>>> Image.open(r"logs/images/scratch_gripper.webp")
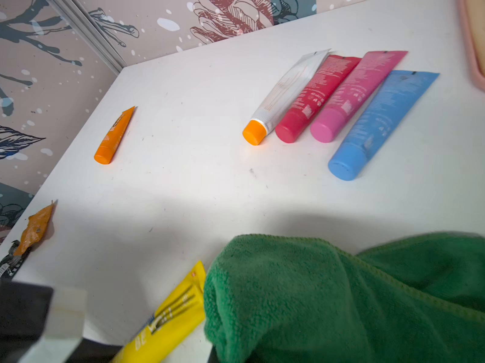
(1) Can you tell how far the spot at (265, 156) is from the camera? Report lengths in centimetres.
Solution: 26.1 centimeters.
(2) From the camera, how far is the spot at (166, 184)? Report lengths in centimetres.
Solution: The depth is 30.1 centimeters.
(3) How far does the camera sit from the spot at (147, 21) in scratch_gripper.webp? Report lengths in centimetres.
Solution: Close to 51.2 centimeters.
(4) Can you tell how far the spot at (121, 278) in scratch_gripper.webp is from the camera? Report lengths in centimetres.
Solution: Roughly 25.7 centimeters.
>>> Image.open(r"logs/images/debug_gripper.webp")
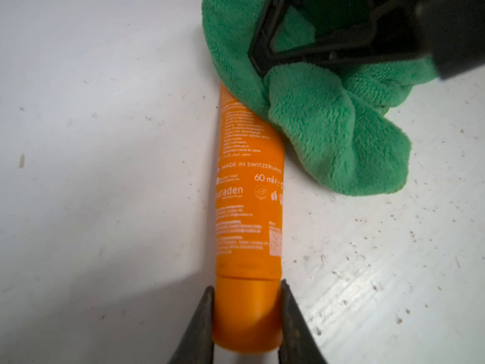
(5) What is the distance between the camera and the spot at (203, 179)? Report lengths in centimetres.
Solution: About 11.4 centimeters.
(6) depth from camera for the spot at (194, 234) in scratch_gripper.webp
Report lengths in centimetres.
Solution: Its depth is about 24.6 centimeters.
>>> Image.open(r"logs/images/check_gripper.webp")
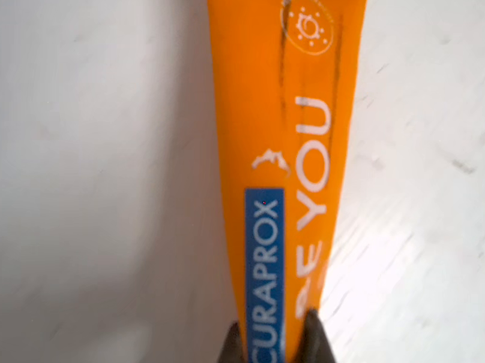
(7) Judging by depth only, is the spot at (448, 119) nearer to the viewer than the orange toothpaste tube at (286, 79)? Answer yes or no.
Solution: No.
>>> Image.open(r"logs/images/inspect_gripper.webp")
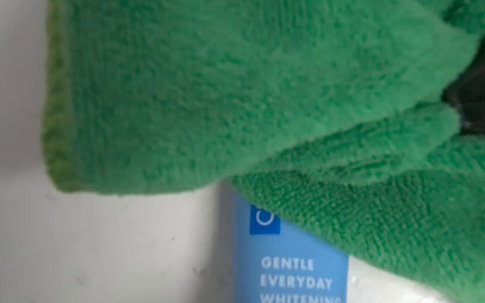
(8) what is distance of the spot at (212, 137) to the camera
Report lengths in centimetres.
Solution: Close to 6.3 centimeters.
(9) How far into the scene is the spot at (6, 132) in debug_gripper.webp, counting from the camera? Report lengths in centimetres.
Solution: 11.3 centimeters from the camera.
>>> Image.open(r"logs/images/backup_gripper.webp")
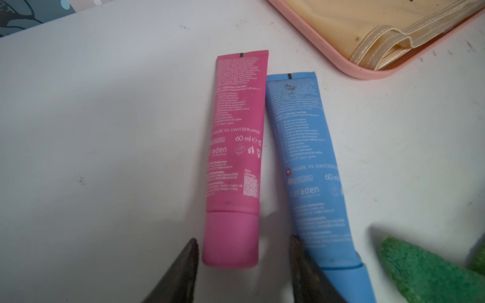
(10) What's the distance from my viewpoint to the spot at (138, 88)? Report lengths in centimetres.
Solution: The depth is 14.3 centimeters.
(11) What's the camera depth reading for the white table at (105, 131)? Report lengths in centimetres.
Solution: Somewhere near 12.9 centimeters.
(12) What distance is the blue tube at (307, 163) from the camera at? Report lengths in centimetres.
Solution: The blue tube at (307, 163) sits about 9.9 centimeters away.
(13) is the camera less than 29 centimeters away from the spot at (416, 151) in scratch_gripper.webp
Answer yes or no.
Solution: Yes.
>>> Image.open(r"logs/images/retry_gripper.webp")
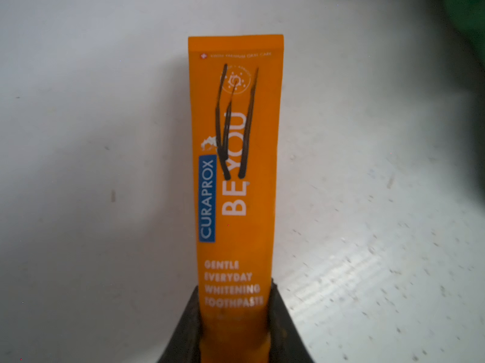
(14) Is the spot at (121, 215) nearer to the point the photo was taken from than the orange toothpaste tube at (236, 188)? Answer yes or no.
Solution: No.
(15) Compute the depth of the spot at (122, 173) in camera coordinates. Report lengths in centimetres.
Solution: Roughly 13.5 centimeters from the viewpoint.
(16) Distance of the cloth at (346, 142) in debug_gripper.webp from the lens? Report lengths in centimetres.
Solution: Approximately 9.5 centimeters.
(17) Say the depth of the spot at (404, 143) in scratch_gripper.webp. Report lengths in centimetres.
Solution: It's roughly 21.0 centimeters from the lens.
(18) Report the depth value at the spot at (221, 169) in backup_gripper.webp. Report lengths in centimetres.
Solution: Roughly 9.6 centimeters from the viewpoint.
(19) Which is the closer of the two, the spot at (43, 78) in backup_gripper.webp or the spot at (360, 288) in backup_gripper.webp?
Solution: I'd say the spot at (360, 288) in backup_gripper.webp.
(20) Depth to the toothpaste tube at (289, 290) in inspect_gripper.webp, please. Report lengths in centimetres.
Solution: The camera is 7.9 centimeters from the toothpaste tube at (289, 290) in inspect_gripper.webp.
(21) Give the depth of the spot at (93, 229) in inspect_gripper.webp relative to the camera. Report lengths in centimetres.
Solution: It's roughly 10.3 centimeters from the lens.
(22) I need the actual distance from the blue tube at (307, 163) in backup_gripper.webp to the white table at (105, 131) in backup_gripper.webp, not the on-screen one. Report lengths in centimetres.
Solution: Estimated: 14.6 centimeters.
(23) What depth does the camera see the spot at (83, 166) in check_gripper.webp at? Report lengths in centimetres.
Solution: The depth is 10.1 centimeters.
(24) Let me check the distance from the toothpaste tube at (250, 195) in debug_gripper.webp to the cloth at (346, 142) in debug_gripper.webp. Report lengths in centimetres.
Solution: They're about 5.0 centimeters apart.
